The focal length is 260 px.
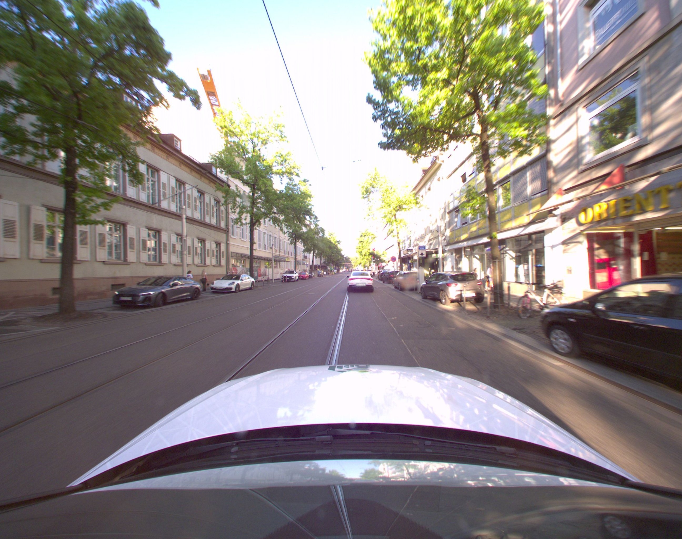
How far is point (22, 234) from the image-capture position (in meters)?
11.1

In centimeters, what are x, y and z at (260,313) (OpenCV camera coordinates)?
(-313, 167, 938)

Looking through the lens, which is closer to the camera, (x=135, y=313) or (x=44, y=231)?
(x=135, y=313)

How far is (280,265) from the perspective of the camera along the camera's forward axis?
4970 cm

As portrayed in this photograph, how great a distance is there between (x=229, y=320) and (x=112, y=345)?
9.48 feet

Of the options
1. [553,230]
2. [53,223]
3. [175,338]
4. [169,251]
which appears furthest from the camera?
[169,251]

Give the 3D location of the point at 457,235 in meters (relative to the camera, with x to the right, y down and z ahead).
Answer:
(9.18, -2.61, 20.89)

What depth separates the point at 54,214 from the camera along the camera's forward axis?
12.5 m

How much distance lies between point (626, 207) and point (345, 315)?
954 centimetres

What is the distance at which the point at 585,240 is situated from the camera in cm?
981

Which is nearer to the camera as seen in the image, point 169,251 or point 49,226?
point 49,226

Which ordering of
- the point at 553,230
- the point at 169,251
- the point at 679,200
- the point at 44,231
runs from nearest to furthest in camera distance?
the point at 679,200 < the point at 553,230 < the point at 44,231 < the point at 169,251

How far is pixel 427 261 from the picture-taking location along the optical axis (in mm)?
31762

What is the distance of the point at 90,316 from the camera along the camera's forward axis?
30.8ft

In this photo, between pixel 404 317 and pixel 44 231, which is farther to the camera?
pixel 44 231

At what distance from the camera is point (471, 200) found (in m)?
8.98

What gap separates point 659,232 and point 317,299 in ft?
46.9

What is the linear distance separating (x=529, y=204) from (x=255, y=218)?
21636mm

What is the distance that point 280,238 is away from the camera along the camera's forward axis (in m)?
51.3

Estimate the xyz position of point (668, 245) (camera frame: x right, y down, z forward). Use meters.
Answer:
(12.28, -0.85, 9.72)

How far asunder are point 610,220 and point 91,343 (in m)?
15.4

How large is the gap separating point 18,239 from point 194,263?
12.1 metres

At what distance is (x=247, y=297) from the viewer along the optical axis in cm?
1580
